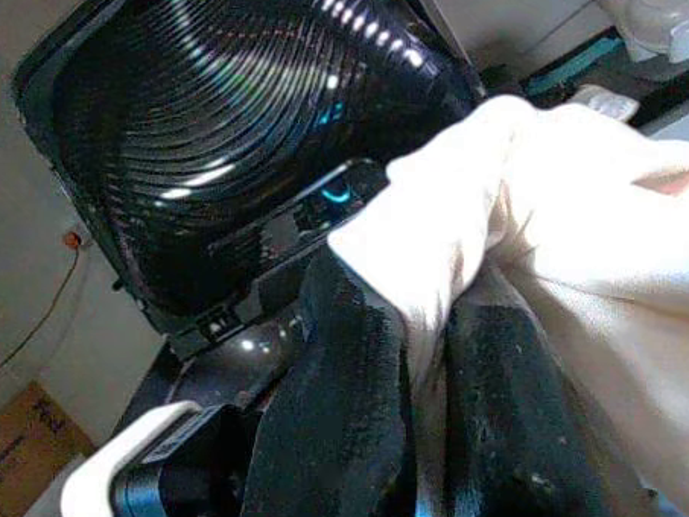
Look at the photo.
If I'm looking through this camera, how far away is pixel [665, 421]?
about 3.6 inches
Less than 20 inches between the lens and pixel [227, 126]? True or false?
false
Estimate the camera's range to pixel [247, 288].
about 30.1 inches
how far is pixel [177, 35] from pixel [95, 502] in real life
about 25.2 inches
depth from camera for pixel [149, 441]
about 5.9 inches
